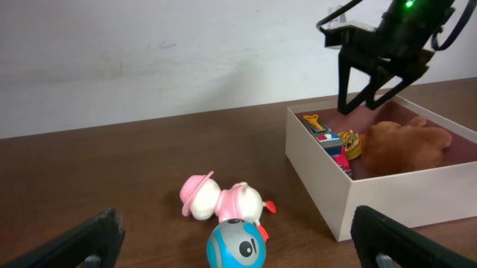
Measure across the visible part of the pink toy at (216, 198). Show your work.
Real span ≈ 10.3 cm
Opposite edges: (181, 188), (261, 212)
Span in pixels = √((261 − 181)² + (212 − 188)²) = 84 px
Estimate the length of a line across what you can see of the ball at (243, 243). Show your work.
Real span ≈ 5.5 cm
Opposite edges: (207, 243), (264, 243)
Span in pixels = 264 − 207 = 57 px
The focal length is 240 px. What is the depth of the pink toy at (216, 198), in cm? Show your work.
Depth = focal length × real span / span in pixels = 240 × 10.3 / 84 = 29.4 cm
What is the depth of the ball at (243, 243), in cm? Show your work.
Depth = focal length × real span / span in pixels = 240 × 5.5 / 57 = 23.2 cm
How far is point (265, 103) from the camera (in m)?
0.654
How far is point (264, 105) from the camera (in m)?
0.644
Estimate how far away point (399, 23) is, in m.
0.270
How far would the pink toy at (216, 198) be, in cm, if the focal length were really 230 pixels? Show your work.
Depth = focal length × real span / span in pixels = 230 × 10.3 / 84 = 28.2 cm
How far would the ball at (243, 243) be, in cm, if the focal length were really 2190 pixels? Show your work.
Depth = focal length × real span / span in pixels = 2190 × 5.5 / 57 = 211.3 cm
